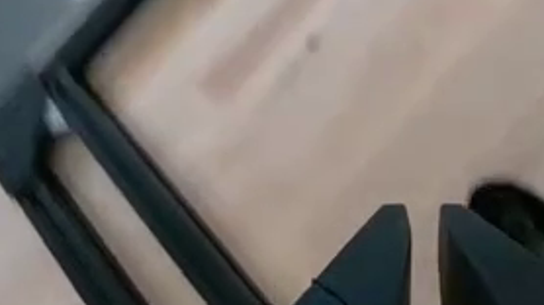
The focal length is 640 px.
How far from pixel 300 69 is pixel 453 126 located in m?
0.097

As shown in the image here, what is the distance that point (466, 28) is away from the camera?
326 millimetres

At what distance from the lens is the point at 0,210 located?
0.440 m

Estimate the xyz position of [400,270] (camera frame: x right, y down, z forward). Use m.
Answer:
(0.016, 0.015, 0.078)

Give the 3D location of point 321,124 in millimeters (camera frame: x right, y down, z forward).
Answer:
(29, -16, 354)

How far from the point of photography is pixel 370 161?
0.336 m

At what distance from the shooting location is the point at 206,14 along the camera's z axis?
0.406 m

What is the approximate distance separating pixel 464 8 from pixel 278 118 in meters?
0.121

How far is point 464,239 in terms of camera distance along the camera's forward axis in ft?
0.293

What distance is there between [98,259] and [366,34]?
20.0 centimetres

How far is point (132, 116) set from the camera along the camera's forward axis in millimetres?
415

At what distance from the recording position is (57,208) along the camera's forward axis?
0.401m

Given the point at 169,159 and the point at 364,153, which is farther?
the point at 169,159

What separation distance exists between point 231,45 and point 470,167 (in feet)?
0.541

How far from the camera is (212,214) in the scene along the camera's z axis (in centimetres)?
37.5

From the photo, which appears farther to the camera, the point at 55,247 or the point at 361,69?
the point at 55,247

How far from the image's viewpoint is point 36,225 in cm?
40.3

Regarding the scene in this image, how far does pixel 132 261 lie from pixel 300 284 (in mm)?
106

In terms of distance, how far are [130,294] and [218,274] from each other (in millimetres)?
57

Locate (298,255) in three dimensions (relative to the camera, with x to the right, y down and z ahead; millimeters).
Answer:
(15, 55, 345)

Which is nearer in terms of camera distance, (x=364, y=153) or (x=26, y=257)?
(x=364, y=153)
